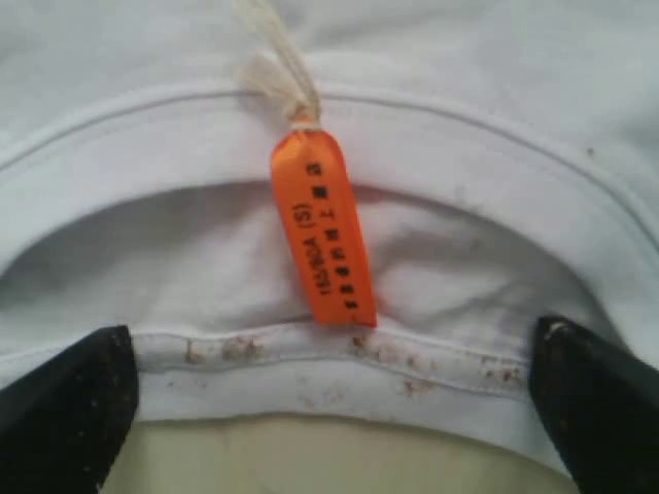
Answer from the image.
Turning the photo upside down by spinning it 180 degrees, on which side would the white T-shirt at column 492, row 124 appear, right or left?
(A) right (B) left

B

For someone standing behind the camera and looking the same way, is the white T-shirt at column 492, row 124 to their left or right?
(A) right (B) left

A

